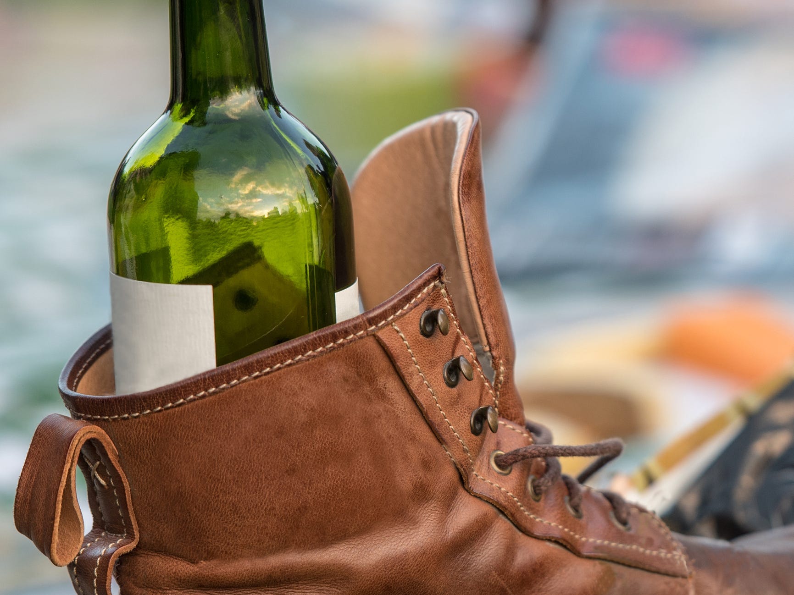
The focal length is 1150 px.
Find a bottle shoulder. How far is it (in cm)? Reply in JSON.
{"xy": [226, 157], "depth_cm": 35.6}
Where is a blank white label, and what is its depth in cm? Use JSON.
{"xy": [159, 333], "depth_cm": 35.3}
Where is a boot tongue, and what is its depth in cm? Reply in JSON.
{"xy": [436, 228], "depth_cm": 40.4}
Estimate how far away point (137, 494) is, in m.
0.342
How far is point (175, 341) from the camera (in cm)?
35.2
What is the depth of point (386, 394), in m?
0.348
